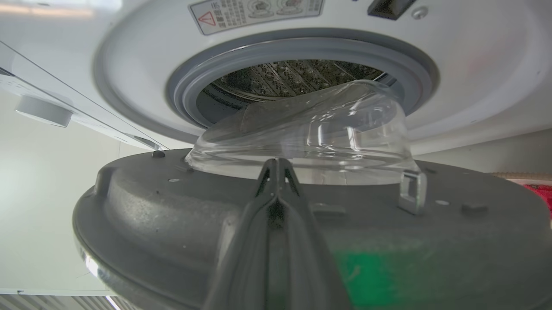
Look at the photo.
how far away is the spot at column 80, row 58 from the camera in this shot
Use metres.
0.147
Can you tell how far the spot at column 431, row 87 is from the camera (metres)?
0.221
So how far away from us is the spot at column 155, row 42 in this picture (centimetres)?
14.8
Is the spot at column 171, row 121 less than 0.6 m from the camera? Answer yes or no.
yes
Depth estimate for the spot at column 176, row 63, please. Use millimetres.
178
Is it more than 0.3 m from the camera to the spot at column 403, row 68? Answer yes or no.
no
